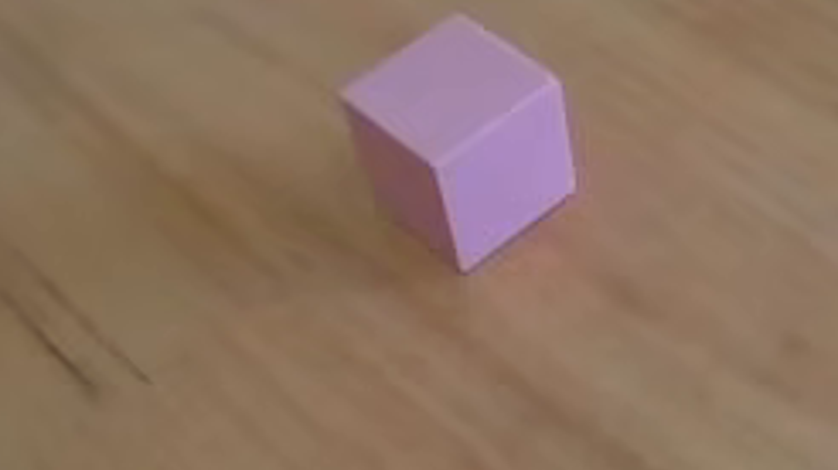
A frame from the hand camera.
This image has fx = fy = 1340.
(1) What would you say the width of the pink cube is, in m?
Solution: roughly 0.043 meters
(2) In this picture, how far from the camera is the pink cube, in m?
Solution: Looks like 0.239 meters.
